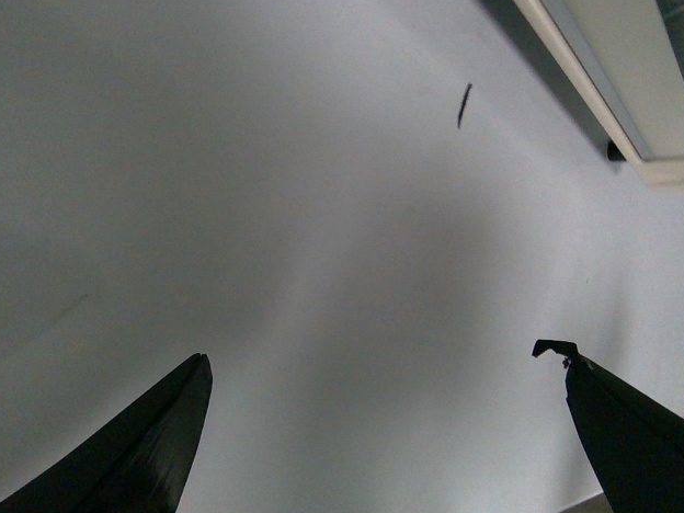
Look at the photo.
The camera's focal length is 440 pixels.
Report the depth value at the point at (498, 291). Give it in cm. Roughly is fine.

approx. 23 cm

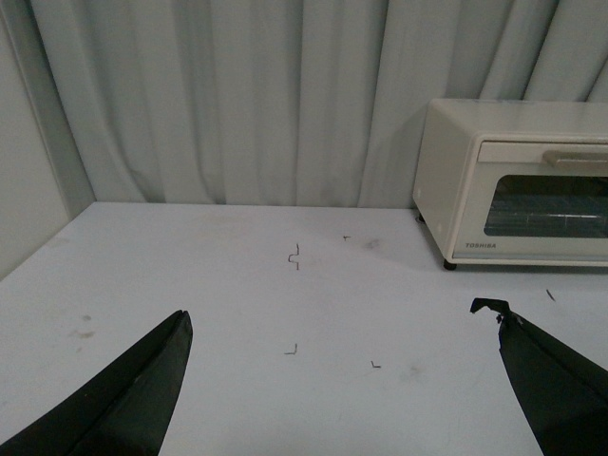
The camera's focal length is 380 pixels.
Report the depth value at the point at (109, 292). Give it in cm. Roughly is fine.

approx. 49 cm

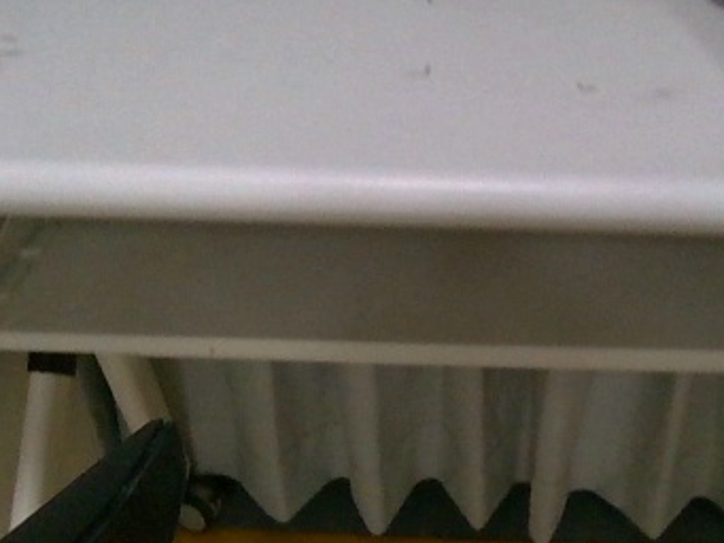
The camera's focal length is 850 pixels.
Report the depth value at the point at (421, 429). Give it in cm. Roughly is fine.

approx. 95 cm

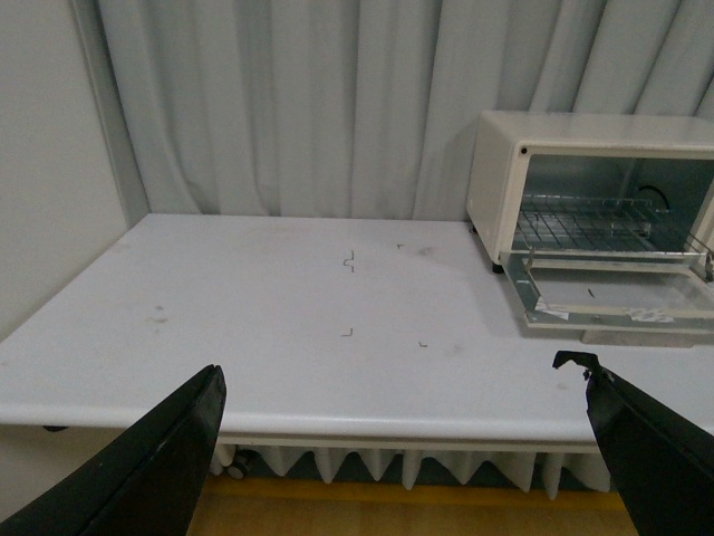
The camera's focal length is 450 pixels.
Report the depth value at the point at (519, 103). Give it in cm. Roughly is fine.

approx. 68 cm

